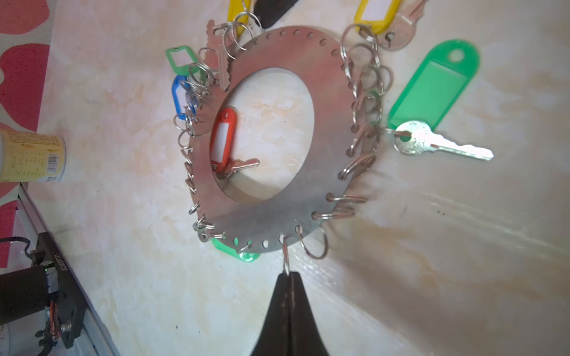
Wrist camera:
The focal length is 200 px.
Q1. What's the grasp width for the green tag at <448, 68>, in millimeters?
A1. Best guess: 22 millimeters.

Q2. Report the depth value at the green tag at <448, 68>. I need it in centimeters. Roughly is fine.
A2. Around 10 centimeters.

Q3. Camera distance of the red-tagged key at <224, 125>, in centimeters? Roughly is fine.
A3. The red-tagged key at <224, 125> sits about 16 centimeters away.

